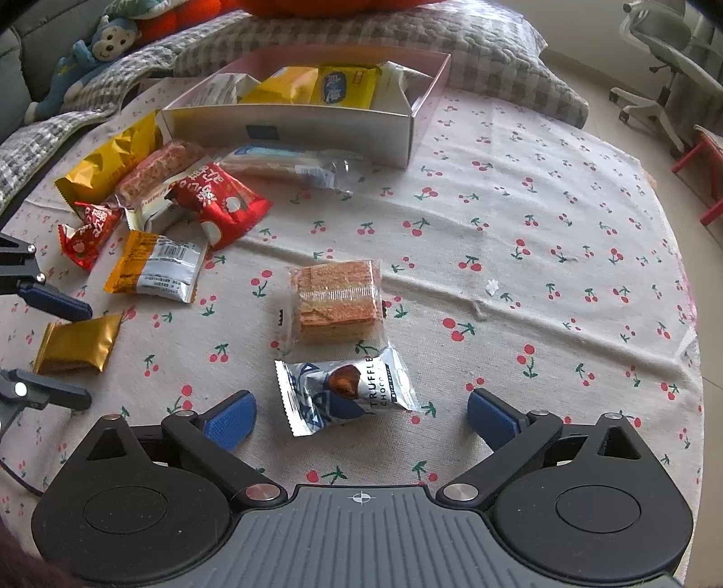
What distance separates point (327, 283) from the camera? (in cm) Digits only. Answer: 16.4
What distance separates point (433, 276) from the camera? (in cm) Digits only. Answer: 19.0
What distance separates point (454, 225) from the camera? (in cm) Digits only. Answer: 21.0
